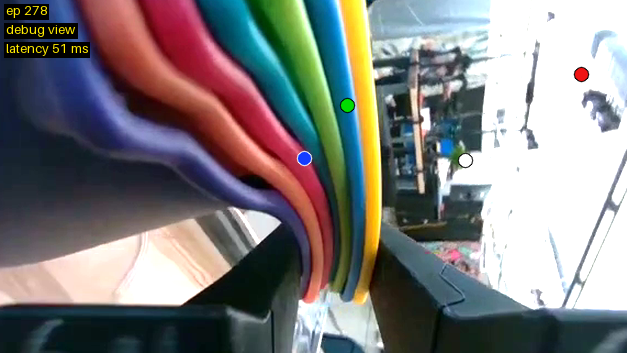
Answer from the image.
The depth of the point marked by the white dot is 3.9 m.
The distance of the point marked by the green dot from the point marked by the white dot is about 4.1 m.
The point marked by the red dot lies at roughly 3.5 m from the camera.
